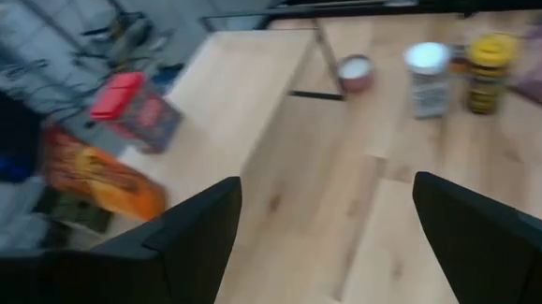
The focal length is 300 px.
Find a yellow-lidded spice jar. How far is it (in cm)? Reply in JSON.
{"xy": [491, 50], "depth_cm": 34.1}
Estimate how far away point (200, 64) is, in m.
0.459
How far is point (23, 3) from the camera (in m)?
2.314
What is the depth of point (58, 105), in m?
2.289
